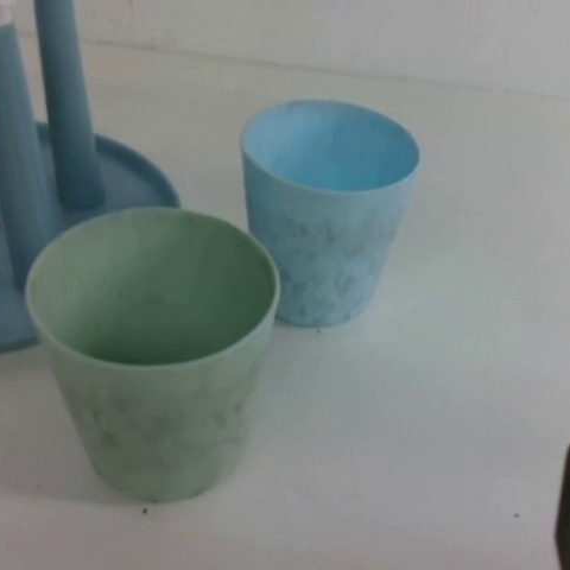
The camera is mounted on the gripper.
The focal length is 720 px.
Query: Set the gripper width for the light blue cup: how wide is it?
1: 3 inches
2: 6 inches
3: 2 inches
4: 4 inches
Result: 1: 3 inches
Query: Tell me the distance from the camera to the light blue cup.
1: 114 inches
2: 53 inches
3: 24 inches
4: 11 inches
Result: 4: 11 inches
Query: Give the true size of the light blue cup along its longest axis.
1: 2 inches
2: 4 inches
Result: 2: 4 inches
